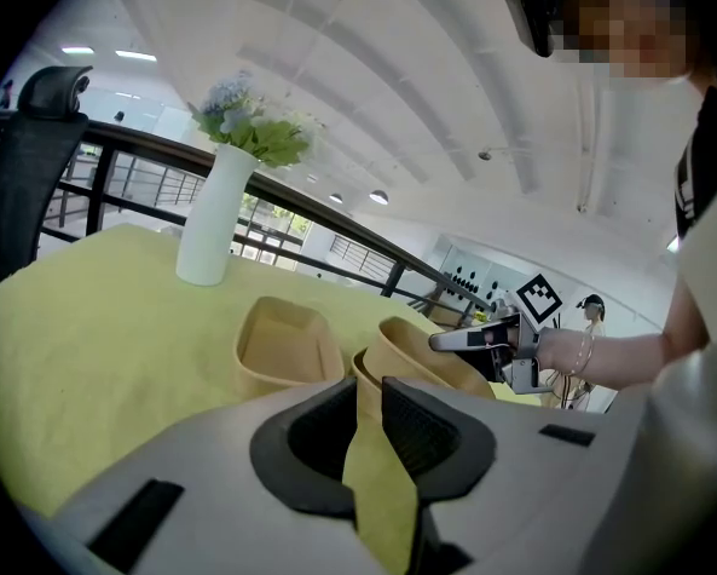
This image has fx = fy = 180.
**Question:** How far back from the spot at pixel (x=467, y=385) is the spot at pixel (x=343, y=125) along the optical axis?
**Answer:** 316.7 cm.

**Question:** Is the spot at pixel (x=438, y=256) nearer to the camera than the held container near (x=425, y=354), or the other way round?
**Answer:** The held container near (x=425, y=354).

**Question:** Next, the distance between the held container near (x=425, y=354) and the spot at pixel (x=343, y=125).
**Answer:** 497.9 cm.

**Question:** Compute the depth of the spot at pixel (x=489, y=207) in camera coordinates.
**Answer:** 325.9 cm.

